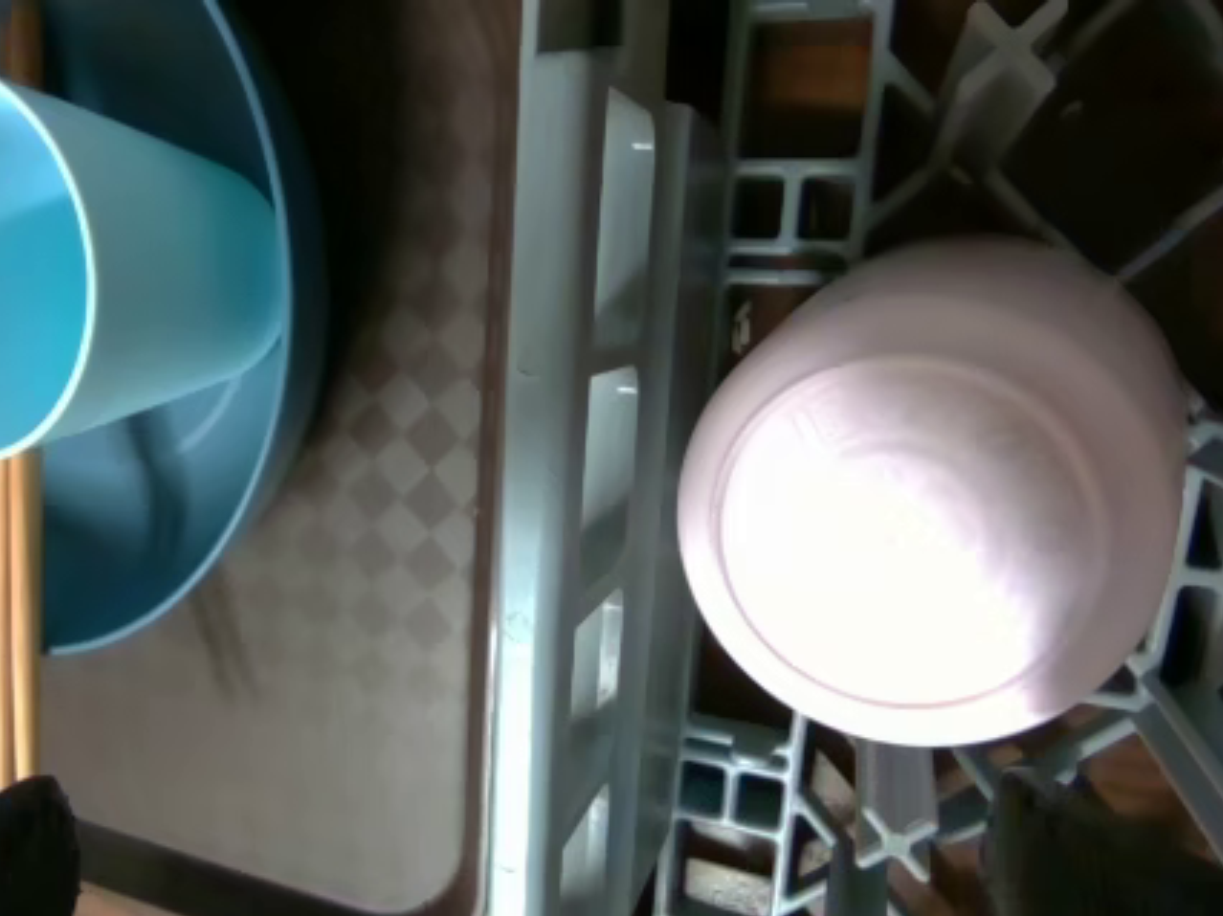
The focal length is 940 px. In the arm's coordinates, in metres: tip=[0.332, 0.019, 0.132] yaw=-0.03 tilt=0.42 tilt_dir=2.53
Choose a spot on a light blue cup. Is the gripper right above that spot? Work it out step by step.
Light blue cup: pixel (47, 256)
Spot straight below the gripper: (684, 593)
Error right in the picture: about -0.150 m
Error up in the picture: about 0.069 m
Picture right, in the arm's axes = (cos(yaw), sin(yaw)) = (cos(-0.03), sin(-0.03)) = (1.000, -0.030)
Picture up, in the arm's axes = (-sin(yaw), cos(yaw)) = (0.030, 1.000)
Move = error right * picture right + error up * picture up = -0.150 * (1.000, -0.030) + 0.069 * (0.030, 1.000) = (-0.148, 0.074) m
New position = tip + move = (0.332, 0.019) + (-0.148, 0.074) = (0.184, 0.093) m
Distance to move = sqrt((-0.148)^2 + 0.074^2) = 0.165 m
Lined up (within 0.02 m)? 0.165 >= 0.02, so no
